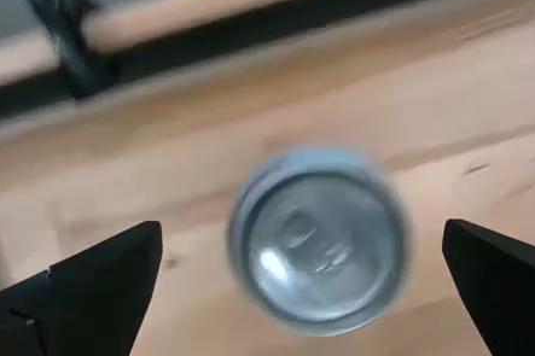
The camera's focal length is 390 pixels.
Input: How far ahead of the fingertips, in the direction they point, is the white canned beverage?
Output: 1.2 centimeters
